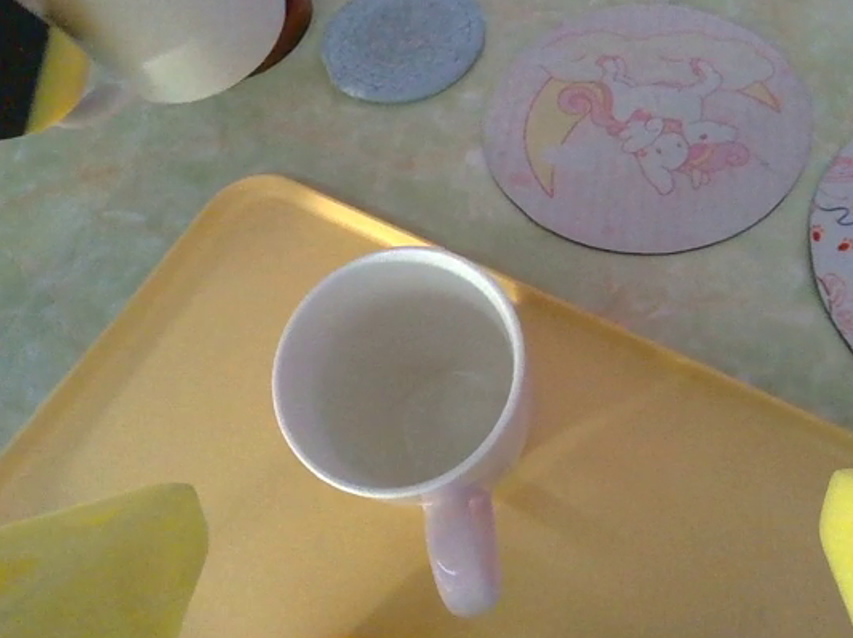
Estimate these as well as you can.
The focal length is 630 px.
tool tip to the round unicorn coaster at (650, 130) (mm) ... 291
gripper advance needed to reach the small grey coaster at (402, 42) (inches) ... 14.0
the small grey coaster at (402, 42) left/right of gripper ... left
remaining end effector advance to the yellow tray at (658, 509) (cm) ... 12.3
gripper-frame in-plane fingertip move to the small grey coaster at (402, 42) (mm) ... left by 66, up by 34
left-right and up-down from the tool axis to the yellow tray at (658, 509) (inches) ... right by 2.5, down by 5.1
